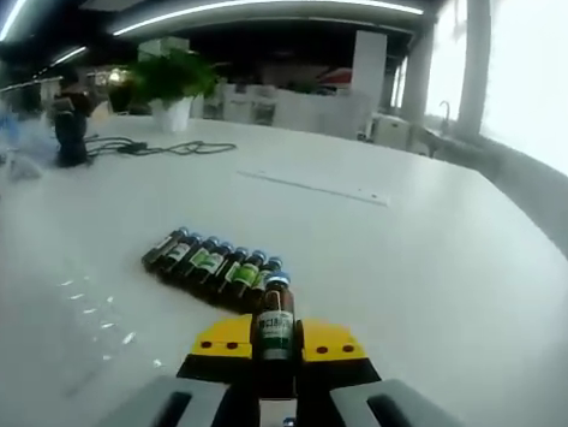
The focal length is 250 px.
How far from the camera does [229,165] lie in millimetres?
546

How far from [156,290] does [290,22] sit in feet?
18.311

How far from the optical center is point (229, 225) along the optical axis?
0.330 m

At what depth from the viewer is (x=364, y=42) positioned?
409.7 cm

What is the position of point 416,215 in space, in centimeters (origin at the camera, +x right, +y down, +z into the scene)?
(23.1, 0.7, 40.1)

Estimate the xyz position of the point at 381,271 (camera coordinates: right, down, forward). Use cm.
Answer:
(10.9, 6.6, 26.6)

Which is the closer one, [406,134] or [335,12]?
[406,134]

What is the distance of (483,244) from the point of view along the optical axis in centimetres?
32.0

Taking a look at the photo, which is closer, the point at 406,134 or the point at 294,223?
the point at 294,223

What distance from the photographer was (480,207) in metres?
0.468

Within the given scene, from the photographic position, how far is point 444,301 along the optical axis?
0.220 meters

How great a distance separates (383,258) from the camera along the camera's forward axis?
289 mm

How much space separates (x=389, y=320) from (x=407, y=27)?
523.1 centimetres

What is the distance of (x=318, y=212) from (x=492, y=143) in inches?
75.45

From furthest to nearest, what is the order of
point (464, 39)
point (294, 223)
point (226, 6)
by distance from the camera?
point (226, 6), point (464, 39), point (294, 223)

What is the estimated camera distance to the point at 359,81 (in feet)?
14.744

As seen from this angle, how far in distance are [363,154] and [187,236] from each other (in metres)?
0.650

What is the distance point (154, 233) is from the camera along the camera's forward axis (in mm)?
288

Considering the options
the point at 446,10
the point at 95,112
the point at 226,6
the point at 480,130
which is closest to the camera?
the point at 95,112

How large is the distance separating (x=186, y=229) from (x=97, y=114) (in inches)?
59.84

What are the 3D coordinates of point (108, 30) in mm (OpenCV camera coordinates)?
(-3891, -3906, 3426)

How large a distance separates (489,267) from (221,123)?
110.5cm

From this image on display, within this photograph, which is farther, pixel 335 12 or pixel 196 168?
pixel 335 12
